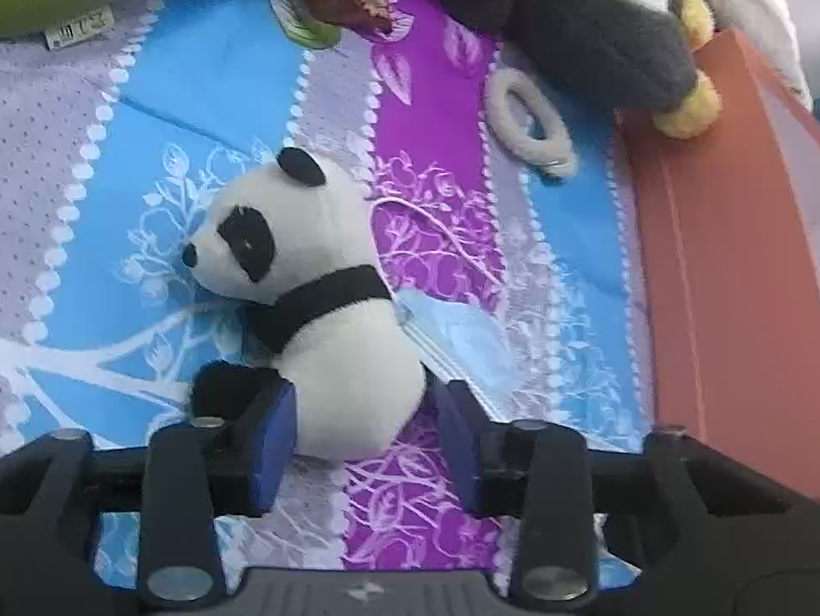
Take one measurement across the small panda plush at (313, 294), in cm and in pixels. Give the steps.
True span: about 9.9 cm
Edges: (242, 175), (396, 433)
Span in pixels = sqrt((396 - 242)^2 + (433 - 175)^2) = 300 px
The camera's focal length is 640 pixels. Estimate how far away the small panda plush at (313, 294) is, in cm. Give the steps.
Depth = focal length * true span / span in pixels = 640 * 9.9 / 300 = 21.1 cm
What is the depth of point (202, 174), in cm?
24.4
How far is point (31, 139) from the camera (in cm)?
20.5
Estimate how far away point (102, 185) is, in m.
0.22
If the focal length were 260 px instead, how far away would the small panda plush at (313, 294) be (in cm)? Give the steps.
Depth = focal length * true span / span in pixels = 260 * 9.9 / 300 = 8.6 cm
